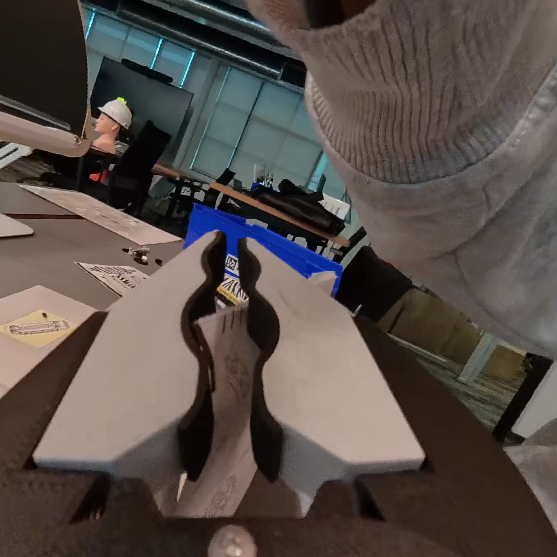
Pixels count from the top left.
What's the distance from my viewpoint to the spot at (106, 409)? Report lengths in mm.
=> About 69 mm from the camera.
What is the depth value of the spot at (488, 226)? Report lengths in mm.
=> The camera is 212 mm from the spot at (488, 226).
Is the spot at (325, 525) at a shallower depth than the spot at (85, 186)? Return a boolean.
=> True
